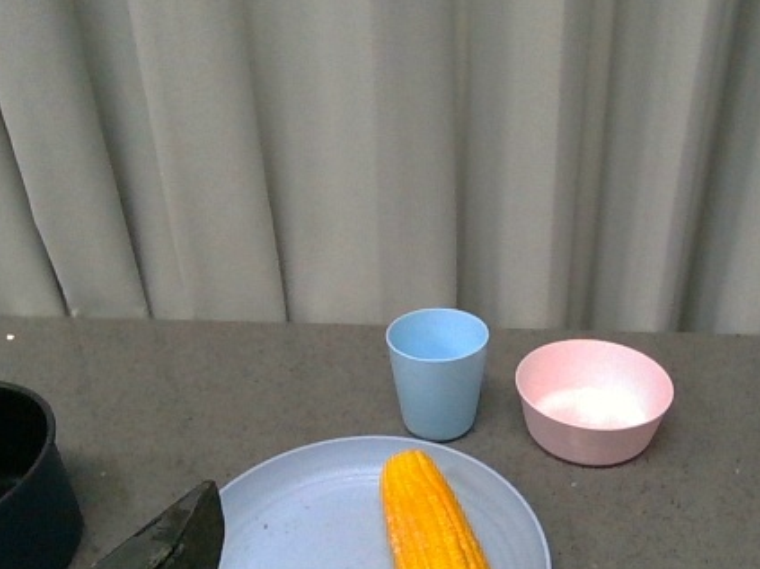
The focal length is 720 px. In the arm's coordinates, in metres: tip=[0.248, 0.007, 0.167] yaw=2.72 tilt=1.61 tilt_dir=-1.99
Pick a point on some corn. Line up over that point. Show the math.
Corn: pixel (444, 562)
Where the gripper would land: below the image
Error right in the image ≈ -0.015 m
Error up in the image ≈ 0.209 m
Image right, in the arm's axes = (cos(yaw), sin(yaw)) = (cos(2.72), sin(2.72)) = (-0.912, 0.409)
Image up, in the arm's axes = (-sin(yaw), cos(yaw)) = (-0.409, -0.912)
Move = error right × image right + error up × image up = -0.015 × (-0.912, 0.409) + 0.209 × (-0.409, -0.912) = (-0.072, -0.197) m
Goal = tip + move = (0.248, 0.007) + (-0.072, -0.197) = (0.176, -0.190) m
Length of the move = √((-0.072)² + (-0.197)²) = 0.210 m
Lined up before the move (within 0.02 m)? 0.210 ≥ 0.02, so no
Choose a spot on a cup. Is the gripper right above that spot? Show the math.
Cup: pixel (439, 370)
Where the gripper would land: below the image
Error right in the image ≈ -0.019 m
Error up in the image ≈ 0.365 m
Image right, in the arm's axes = (cos(yaw), sin(yaw)) = (cos(2.72), sin(2.72)) = (-0.912, 0.409)
Image up, in the arm's axes = (-sin(yaw), cos(yaw)) = (-0.409, -0.912)
Move = error right × image right + error up × image up = -0.019 × (-0.912, 0.409) + 0.365 × (-0.409, -0.912) = (-0.132, -0.341) m
Goal = tip + move = (0.248, 0.007) + (-0.132, -0.341) = (0.116, -0.334) m
Length of the move = √((-0.132)² + (-0.341)²) = 0.366 m
Lined up (within 0.02 m)? 0.366 ≥ 0.02, so no
